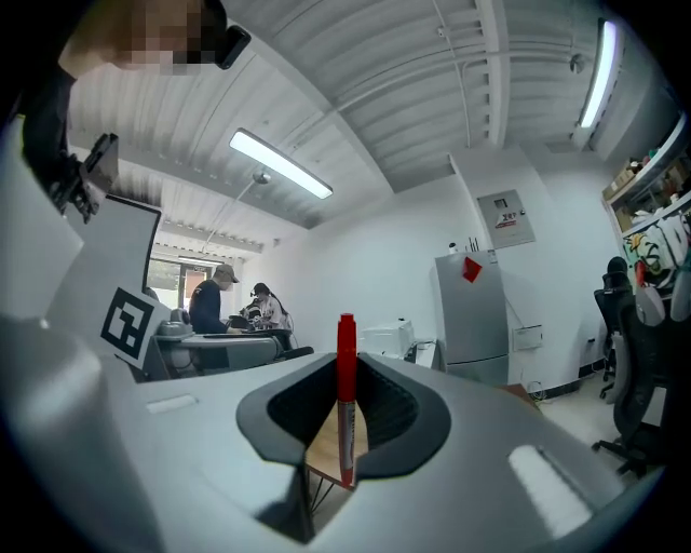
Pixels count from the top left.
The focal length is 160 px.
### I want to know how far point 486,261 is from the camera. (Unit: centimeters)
101.1 centimeters

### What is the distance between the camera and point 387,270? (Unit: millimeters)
2020 millimeters

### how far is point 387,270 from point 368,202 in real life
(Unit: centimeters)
109.6 centimeters

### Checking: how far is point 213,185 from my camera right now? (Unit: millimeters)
1628 millimeters

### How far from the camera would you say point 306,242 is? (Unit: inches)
119.0 inches

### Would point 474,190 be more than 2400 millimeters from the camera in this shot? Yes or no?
no

